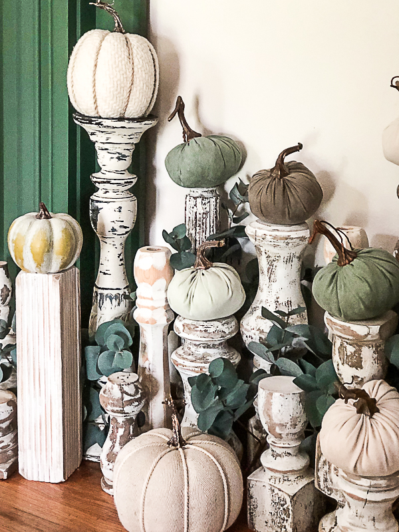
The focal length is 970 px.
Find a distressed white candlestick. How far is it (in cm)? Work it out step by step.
Pixel: (113, 209)
Opposite edges: (109, 320), (115, 119)
Span in pixels = √((115 - 109)² + (320 - 119)²) = 201 px
Physical span ≈ 27.5 cm
Depth = focal length · physical span / span in pixels = 970 · 27.5 / 201 = 132.7 cm
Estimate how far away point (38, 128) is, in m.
1.336
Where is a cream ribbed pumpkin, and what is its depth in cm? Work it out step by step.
Pixel: (44, 241)
Opposite edges: (8, 242), (82, 241)
Span in pixels = √((82 - 8)² + (242 - 241)²) = 74 px
Physical span ≈ 9.5 cm
Depth = focal length · physical span / span in pixels = 970 · 9.5 / 74 = 124.5 cm
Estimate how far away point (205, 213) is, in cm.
130.8
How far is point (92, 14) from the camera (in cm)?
133.7
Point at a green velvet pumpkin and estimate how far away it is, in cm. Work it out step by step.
Pixel: (201, 157)
Opposite edges: (169, 119), (231, 176)
Span in pixels = √((231 - 169)² + (176 - 119)²) = 84 px
Physical span ≈ 11.1 cm
Depth = focal length · physical span / span in pixels = 970 · 11.1 / 84 = 128.2 cm
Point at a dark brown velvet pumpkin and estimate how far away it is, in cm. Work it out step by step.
Pixel: (284, 192)
Opposite edges: (252, 211), (313, 175)
Span in pixels = √((313 - 252)² + (211 - 175)²) = 71 px
Physical span ≈ 8.8 cm
Depth = focal length · physical span / span in pixels = 970 · 8.8 / 71 = 120.2 cm
